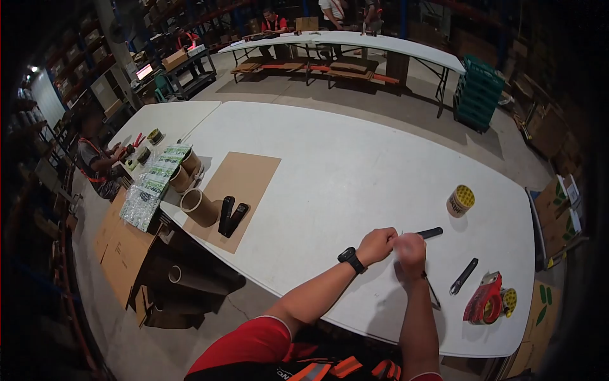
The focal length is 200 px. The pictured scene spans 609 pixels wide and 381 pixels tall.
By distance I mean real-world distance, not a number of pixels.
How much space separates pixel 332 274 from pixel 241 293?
3.377 feet

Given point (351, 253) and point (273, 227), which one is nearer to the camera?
point (351, 253)

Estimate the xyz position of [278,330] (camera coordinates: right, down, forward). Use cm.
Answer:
(-4.0, 24.9, 28.6)

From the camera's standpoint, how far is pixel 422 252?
389 mm

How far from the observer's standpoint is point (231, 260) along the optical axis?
0.520 metres

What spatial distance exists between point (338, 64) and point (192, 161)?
7.592 ft

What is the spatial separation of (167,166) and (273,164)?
43.7 cm

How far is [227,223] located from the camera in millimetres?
546

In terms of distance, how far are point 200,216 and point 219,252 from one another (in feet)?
0.418

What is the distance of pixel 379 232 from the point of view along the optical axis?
17.17 inches

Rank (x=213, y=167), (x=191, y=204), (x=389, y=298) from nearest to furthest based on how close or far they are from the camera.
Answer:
1. (x=389, y=298)
2. (x=191, y=204)
3. (x=213, y=167)

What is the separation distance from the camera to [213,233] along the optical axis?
58.1 centimetres

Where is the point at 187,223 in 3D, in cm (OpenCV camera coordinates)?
(-41.1, 11.3, 62.1)

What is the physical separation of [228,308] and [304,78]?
3.086 meters

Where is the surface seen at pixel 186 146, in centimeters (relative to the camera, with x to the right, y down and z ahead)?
(-46.0, -18.6, 67.4)

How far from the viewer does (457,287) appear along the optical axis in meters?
0.360

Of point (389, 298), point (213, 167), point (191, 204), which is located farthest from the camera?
point (213, 167)

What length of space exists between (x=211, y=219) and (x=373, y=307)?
540 millimetres

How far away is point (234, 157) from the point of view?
2.514 ft

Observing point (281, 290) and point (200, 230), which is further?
point (200, 230)

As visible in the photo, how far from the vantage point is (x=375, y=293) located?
41.1 cm

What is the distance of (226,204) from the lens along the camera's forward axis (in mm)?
534

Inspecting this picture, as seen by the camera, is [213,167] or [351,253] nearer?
[351,253]
